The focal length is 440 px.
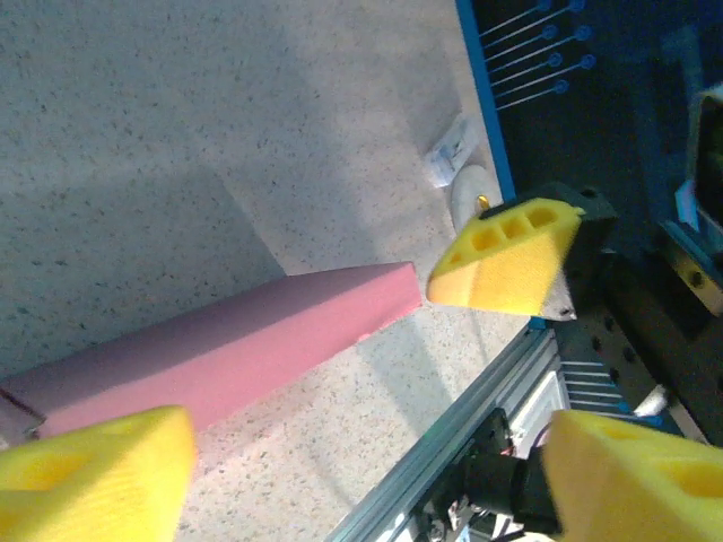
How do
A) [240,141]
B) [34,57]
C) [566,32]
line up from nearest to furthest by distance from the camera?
[34,57]
[240,141]
[566,32]

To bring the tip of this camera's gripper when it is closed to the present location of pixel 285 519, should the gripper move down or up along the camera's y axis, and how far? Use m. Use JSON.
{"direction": "down", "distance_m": 0.158}

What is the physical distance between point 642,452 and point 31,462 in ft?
0.321

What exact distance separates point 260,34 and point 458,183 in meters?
0.287

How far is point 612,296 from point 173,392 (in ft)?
0.593

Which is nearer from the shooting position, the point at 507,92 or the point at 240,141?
the point at 240,141

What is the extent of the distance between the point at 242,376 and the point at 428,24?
52.4cm

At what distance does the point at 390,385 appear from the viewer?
1.430ft

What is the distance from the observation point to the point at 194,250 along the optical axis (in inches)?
11.99

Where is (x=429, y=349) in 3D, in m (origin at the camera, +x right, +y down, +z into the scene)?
(0.076, 0.088, 0.487)

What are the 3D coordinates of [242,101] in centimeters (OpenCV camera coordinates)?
(-9.3, -13.2, 34.2)

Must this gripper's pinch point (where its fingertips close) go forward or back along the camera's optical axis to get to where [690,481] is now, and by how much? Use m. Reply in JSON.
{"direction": "back", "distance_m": 0.024}

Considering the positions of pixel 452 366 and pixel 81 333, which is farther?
pixel 452 366

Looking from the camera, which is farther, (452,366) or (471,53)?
(471,53)

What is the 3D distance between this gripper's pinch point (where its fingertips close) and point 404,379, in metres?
0.370

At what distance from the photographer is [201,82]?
31.8 cm

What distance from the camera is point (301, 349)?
197 millimetres

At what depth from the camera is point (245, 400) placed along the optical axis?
0.579 ft

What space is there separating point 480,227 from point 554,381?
63.3 cm

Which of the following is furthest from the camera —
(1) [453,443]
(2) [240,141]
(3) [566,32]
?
(3) [566,32]

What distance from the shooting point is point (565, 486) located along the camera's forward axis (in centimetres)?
8.6

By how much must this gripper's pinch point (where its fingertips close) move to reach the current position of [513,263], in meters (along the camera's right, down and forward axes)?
(0.060, -0.037, 0.083)

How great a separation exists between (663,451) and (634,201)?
0.630 m

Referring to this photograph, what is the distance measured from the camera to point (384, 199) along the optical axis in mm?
454

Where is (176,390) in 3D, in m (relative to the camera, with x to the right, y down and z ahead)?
(-0.067, 0.043, 0.159)

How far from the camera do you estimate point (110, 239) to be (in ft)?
0.873

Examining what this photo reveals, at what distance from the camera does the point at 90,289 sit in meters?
0.256
